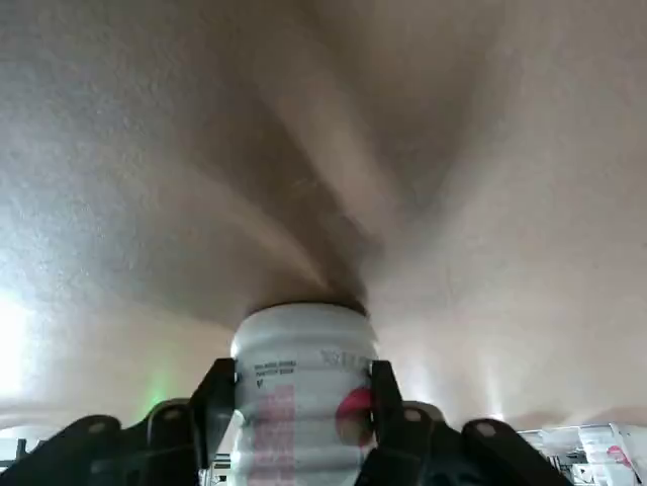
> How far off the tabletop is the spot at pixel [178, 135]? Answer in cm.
0.0 cm
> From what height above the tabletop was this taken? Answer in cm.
6.0 cm
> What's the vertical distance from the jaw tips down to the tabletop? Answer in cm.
2.5 cm
